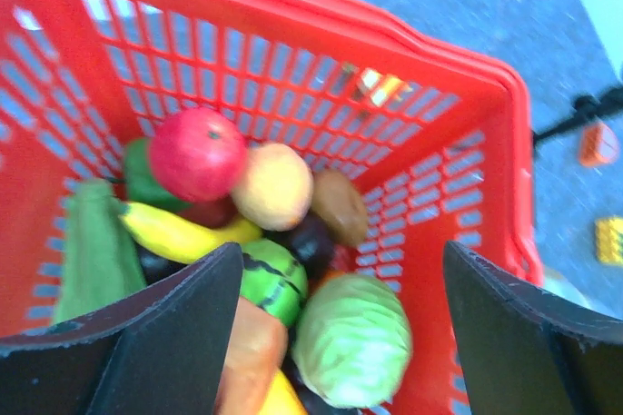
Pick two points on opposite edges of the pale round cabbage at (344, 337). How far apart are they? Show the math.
True span ≈ 8.4 cm
Endpoints: (300, 320), (407, 363)
Span in the image = √((407 − 300)² + (363 − 320)²) = 115 px
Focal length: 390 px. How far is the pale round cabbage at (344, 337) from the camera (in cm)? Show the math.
Distance from the camera = focal length × true span / span in the image = 390 × 8.4 / 115 = 28.5 cm
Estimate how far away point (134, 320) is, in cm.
7.6
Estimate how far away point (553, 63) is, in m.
0.635
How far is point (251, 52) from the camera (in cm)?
25.6
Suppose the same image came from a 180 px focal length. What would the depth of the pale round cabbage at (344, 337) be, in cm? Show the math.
Distance from the camera = focal length × true span / span in the image = 180 × 8.4 / 115 = 13.1 cm
